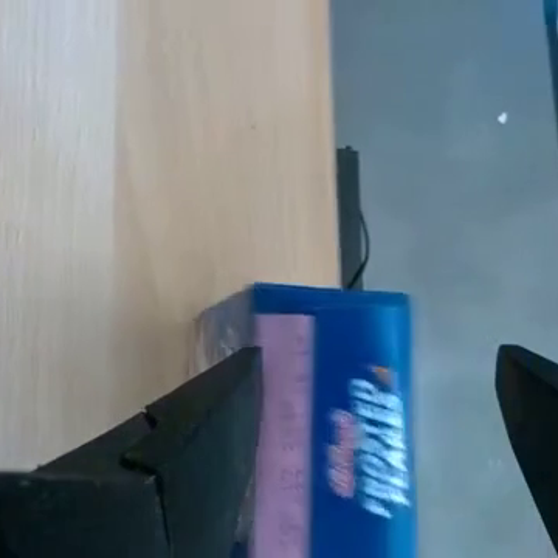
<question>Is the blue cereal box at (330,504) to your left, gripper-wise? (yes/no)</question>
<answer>Yes</answer>
